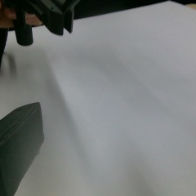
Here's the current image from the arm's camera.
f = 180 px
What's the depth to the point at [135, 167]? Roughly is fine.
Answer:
I'd say 17 cm.
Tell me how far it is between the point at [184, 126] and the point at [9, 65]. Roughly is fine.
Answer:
Somewhere around 32 cm.
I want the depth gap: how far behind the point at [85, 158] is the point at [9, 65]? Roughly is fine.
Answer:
Around 16 cm, I think.
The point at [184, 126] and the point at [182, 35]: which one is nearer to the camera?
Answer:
The point at [184, 126] is closer to the camera.
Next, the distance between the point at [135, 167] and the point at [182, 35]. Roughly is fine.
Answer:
Around 31 cm.
